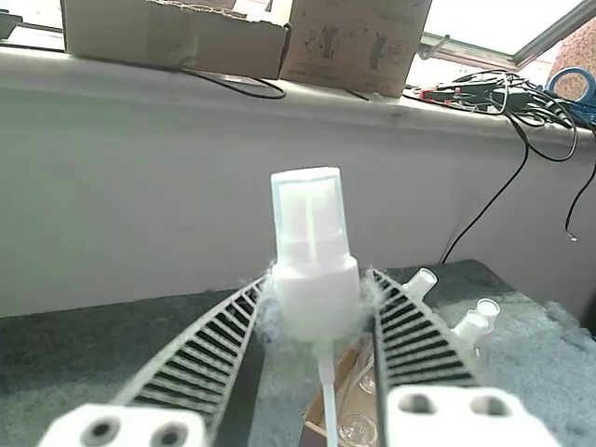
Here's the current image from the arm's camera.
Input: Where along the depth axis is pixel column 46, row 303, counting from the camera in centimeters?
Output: 43.9 cm.
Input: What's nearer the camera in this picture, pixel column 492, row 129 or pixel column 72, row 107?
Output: Pixel column 72, row 107.
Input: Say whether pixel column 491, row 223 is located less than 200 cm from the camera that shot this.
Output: Yes.
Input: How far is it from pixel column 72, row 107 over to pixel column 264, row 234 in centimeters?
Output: 25.0 cm.
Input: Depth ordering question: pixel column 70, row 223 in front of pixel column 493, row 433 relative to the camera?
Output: No.
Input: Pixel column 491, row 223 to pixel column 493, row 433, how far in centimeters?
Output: 73.9 cm.
